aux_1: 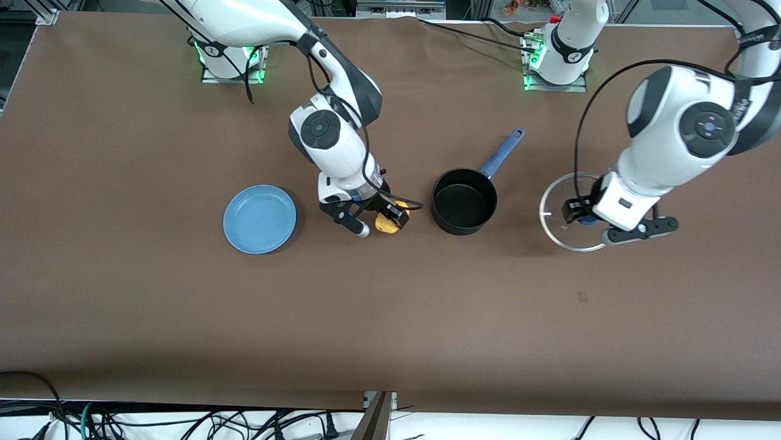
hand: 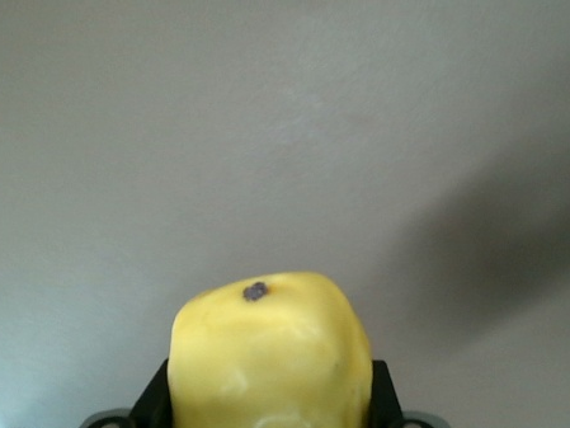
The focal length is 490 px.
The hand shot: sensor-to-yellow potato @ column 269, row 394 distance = 12.0cm.
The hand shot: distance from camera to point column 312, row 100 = 28.4cm.
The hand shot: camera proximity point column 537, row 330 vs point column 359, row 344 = Point column 359, row 344.
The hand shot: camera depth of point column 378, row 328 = 30.2cm.
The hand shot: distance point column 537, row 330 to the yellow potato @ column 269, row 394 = 20.5cm.
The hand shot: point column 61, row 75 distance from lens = 34.8cm.
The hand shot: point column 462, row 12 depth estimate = 24.3cm.
